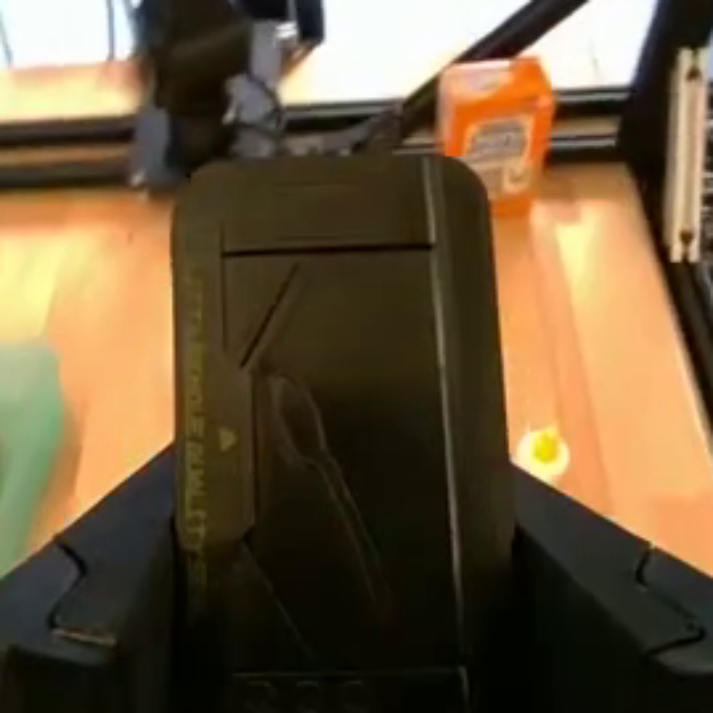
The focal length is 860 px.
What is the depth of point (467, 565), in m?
0.078
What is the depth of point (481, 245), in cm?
8.7
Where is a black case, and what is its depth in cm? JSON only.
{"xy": [343, 443], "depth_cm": 8.1}
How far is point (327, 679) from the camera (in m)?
0.077
